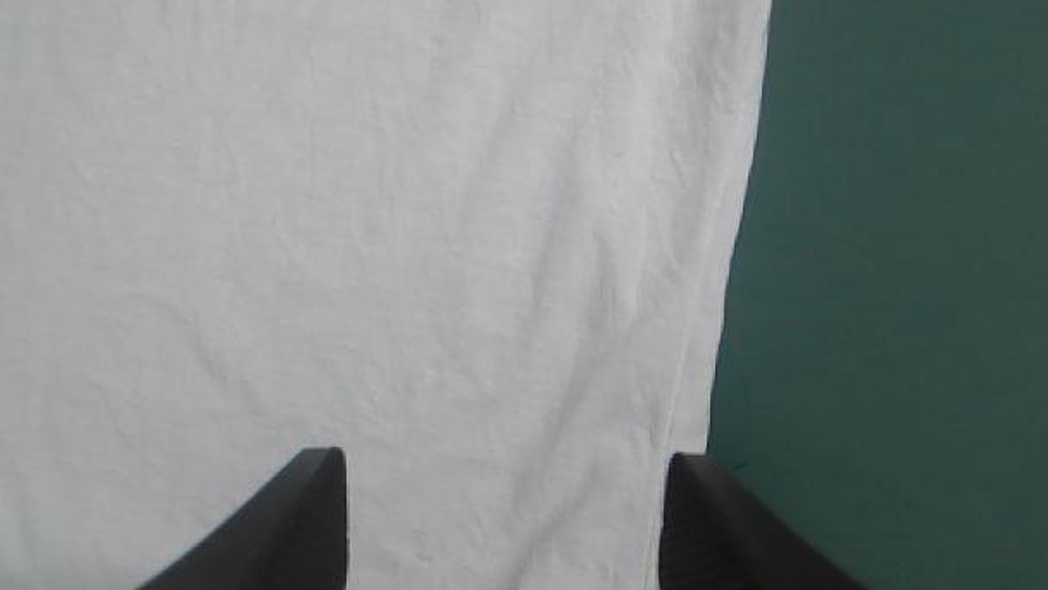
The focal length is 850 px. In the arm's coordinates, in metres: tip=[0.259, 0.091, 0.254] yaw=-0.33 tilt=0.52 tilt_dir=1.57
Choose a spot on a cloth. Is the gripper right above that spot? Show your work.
Cloth: at (380, 185)
Spot straight below the gripper: (588, 449)
Gap right in the image ≈ -0.075 m
Gap up in the image ≈ 0.093 m
Image right, in the arm's axes = (cos(yaw), sin(yaw)) = (cos(-0.33), sin(-0.33)) = (0.946, -0.324)
Image up, in the arm's axes = (-sin(yaw), cos(yaw)) = (0.324, 0.946)
Move = gap right × image right + gap up × image up = -0.075 × (0.946, -0.324) + 0.093 × (0.324, 0.946) = (-0.041, 0.112) m
Target = tip + move = (0.259, 0.091) + (-0.041, 0.112) = (0.218, 0.203) m
Distance to move = √((-0.041)² + 0.112²) = 0.119 m
Lined up (within 0.02 m)? 0.119 ≥ 0.02, so no
